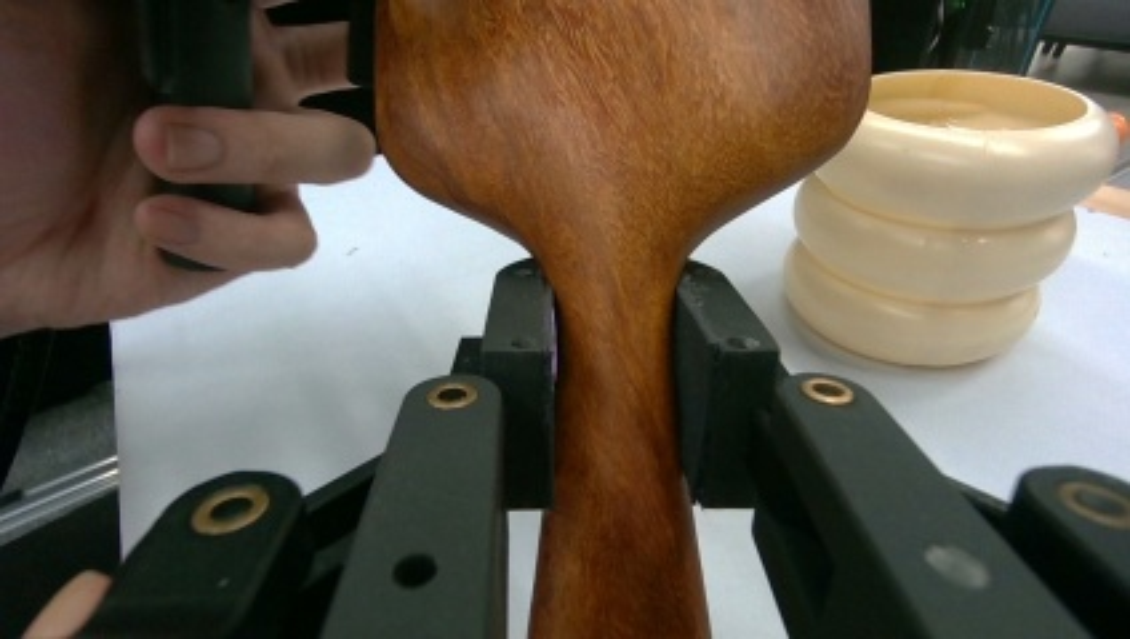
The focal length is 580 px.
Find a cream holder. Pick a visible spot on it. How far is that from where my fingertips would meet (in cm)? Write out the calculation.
Where the fingertips would meet: pixel (609, 352), depth: about 11.2 cm
Cream holder: pixel (936, 219), depth: about 20.5 cm
Forward = object depth - fingertip depth = 20.5 - 11.2 = 9.3 cm
Right of the fingertips: about 12.4 cm
Down from the fingertips: about -4.2 cm
Distance = sqrt(forward^2 + right^2 + down^2) = sqrt(9.3^2 + 12.4^2 + (-4.2)^2) = 16.1 cm
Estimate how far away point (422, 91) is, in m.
0.096
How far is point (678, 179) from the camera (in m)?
0.094
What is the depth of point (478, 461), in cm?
6.1
